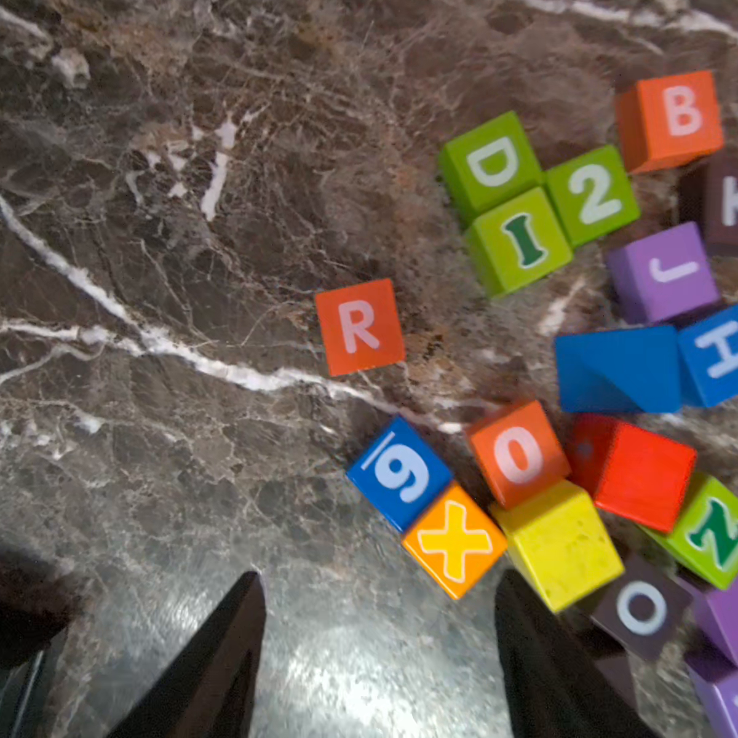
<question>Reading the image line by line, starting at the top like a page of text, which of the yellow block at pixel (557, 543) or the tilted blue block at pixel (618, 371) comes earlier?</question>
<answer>the tilted blue block</answer>
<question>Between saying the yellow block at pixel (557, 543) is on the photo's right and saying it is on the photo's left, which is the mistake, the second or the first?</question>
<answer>the second</answer>
